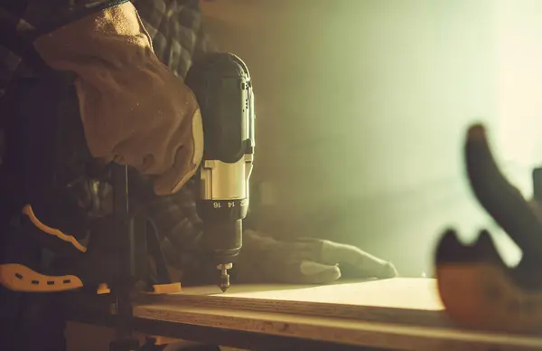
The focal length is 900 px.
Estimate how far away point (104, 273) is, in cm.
89.6
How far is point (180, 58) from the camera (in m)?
1.099
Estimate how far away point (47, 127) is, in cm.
90.4
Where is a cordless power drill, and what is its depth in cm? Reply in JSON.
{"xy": [223, 154], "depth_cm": 90.2}
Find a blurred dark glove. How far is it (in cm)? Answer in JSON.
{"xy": [305, 260], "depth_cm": 100.4}
